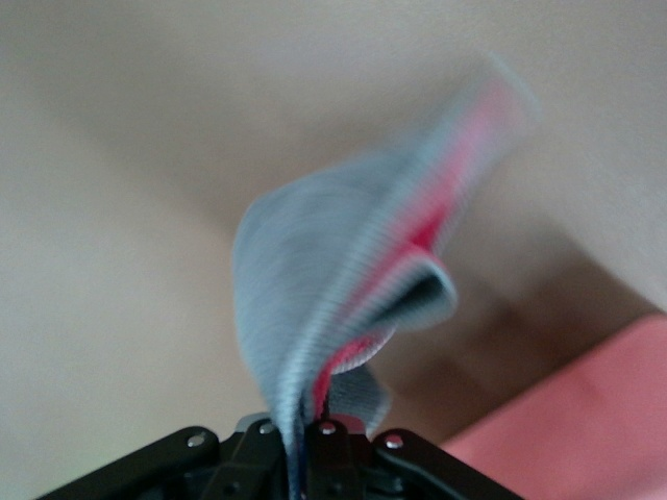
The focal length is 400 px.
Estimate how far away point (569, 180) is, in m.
0.207
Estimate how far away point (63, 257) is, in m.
0.309
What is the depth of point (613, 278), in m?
0.220
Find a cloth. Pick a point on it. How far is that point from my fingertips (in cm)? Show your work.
Where the fingertips would meet: at (309, 398), depth ≈ 16.4 cm
Cloth: at (339, 270), depth ≈ 17.4 cm
Forward = object depth − fingertip depth = 17.4 − 16.4 = 1.0 cm
Right of the fingertips ≈ 1.2 cm
Down from the fingertips ≈ -5.2 cm
Total distance = √(forward² + right² + down²) = √(1.0² + 1.2² + (-5.2)²) = 5.4 cm
